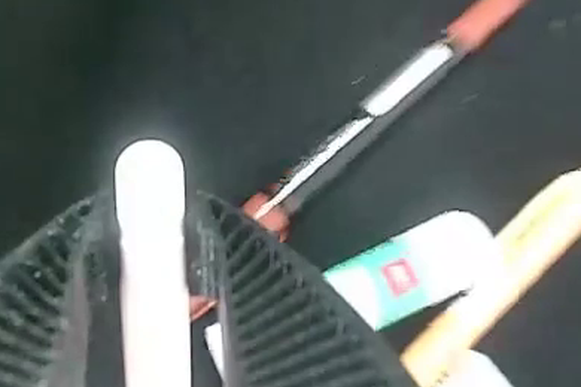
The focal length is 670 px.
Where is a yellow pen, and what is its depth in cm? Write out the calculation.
Location: (522, 255)
Edge pixels: (496, 239), (539, 279)
Apparent size = sqrt((539 - 496)**2 + (279 - 239)**2) = 59 px
Actual size ~ 1.7 cm
Depth = focal length * actual size / apparent size = 670 * 1.7 / 59 = 19.3 cm
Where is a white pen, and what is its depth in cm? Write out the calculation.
Location: (151, 271)
Edge pixels: (121, 316), (189, 316)
Apparent size = 189 - 121 = 68 px
Actual size ~ 1.3 cm
Depth = focal length * actual size / apparent size = 670 * 1.3 / 68 = 12.8 cm
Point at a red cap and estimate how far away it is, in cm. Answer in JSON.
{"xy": [489, 15], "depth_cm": 21.2}
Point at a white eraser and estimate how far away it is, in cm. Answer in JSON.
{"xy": [410, 271], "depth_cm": 18.7}
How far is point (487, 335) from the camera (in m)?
0.205
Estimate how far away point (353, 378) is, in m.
0.089
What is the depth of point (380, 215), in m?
0.202
